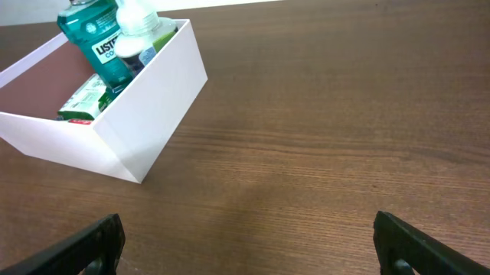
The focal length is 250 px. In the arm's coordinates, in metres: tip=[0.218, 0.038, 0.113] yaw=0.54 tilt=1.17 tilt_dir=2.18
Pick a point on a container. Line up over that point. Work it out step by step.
Container: at (112, 147)
Spot straight below the gripper: below the image
Error right in the image ≈ -0.131 m
Error up in the image ≈ 0.105 m
Image right, in the arm's axes = (cos(yaw), sin(yaw)) = (cos(0.54), sin(0.54)) = (0.858, 0.514)
Image up, in the arm's axes = (-sin(yaw), cos(yaw)) = (-0.514, 0.858)
Move = error right × image right + error up × image up = -0.131 × (0.858, 0.514) + 0.105 × (-0.514, 0.858) = (-0.166, 0.023) m
Goal = tip + move = (0.218, 0.038) + (-0.166, 0.023) = (0.052, 0.061) m
Length of the move = √((-0.166)² + 0.023²) = 0.168 m
Lined up to begin with (within 0.02 m)? 0.168 ≥ 0.02, so no
